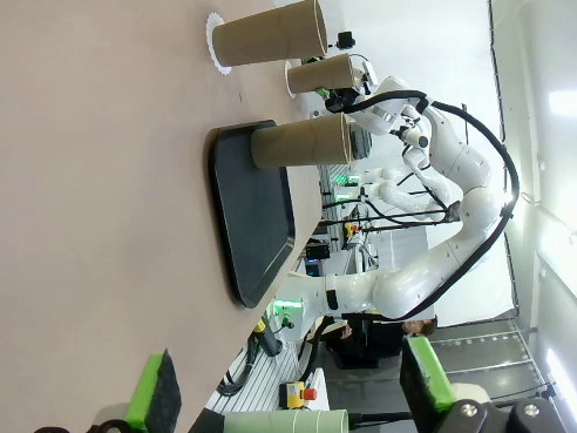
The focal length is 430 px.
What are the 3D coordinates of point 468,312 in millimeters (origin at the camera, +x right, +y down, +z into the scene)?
(1744, 946, 3821)

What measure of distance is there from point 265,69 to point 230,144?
0.940ft

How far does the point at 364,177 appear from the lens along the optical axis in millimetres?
2867

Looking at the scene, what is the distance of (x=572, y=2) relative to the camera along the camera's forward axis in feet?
7.441

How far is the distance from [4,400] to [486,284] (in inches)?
165.82

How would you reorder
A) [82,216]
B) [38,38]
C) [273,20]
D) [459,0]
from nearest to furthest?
[38,38] → [82,216] → [273,20] → [459,0]

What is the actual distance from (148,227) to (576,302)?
353.1cm

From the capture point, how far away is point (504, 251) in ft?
12.642

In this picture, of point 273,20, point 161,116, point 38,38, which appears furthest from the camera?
point 273,20

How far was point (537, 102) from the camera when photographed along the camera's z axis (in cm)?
335.2

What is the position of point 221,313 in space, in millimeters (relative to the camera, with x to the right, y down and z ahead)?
(-88, 127, 539)

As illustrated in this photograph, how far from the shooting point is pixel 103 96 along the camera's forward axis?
340 mm

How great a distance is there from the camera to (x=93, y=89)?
12.83 inches

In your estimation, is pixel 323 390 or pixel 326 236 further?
pixel 326 236

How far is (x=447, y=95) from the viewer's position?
3.414 m

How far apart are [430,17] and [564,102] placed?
1.328 meters

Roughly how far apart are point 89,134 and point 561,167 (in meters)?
3.675

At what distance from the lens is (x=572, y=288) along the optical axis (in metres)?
2.890

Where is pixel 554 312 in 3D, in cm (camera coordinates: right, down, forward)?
(241.0, 89.7, 328.6)

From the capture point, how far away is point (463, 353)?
421.6cm

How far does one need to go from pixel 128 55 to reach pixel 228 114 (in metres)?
0.249

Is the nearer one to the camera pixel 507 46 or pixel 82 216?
pixel 82 216
